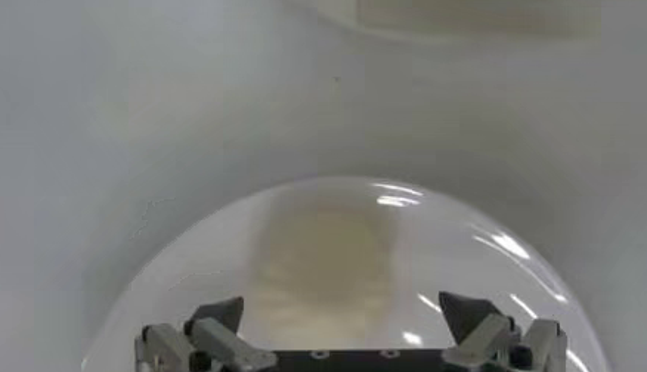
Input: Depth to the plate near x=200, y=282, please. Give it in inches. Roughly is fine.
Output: 11 inches
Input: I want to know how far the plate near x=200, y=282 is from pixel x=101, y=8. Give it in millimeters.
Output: 177 millimeters
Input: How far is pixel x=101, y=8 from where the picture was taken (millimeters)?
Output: 296 millimeters
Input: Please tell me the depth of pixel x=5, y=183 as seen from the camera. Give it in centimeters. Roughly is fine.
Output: 29 centimeters
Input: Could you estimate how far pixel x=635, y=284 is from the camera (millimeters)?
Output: 301 millimeters
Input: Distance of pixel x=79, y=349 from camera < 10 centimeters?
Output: no
